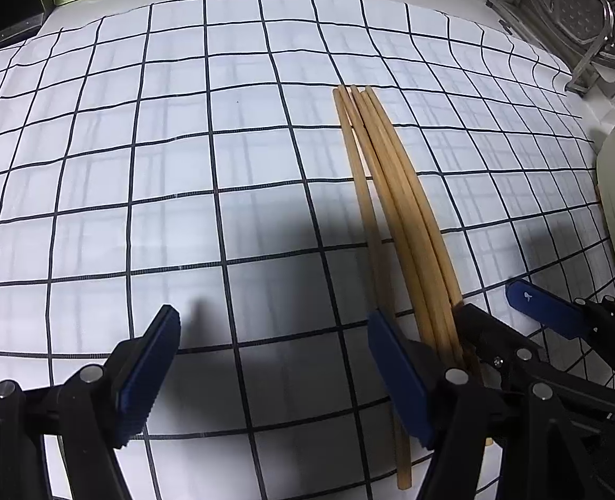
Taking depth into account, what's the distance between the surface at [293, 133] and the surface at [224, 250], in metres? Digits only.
0.081

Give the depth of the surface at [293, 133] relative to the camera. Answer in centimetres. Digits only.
18.0

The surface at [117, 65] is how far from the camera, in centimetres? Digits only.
17.6

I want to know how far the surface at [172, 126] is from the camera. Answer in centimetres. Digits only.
16.8

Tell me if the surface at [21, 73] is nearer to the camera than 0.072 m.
No.

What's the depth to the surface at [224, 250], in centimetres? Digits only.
14.8

